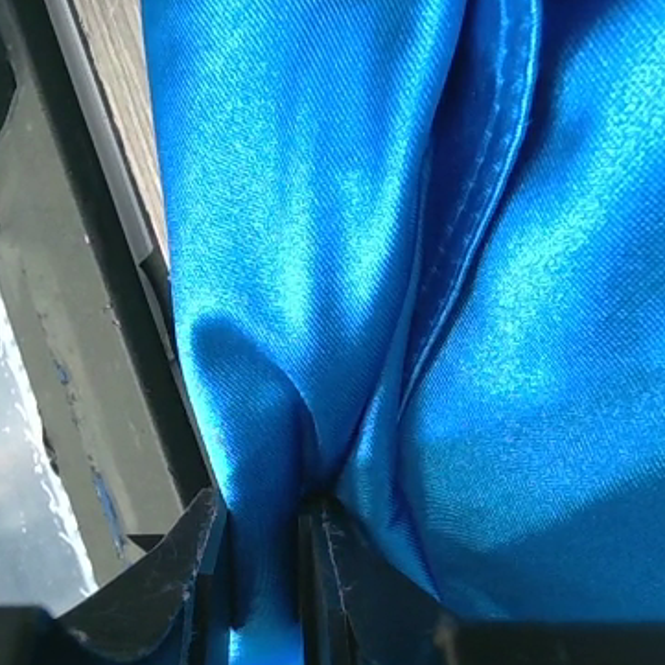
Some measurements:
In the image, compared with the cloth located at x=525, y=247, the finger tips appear lower.
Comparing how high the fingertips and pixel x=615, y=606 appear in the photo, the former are higher.
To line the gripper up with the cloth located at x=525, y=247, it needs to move 3.6 centimetres right.
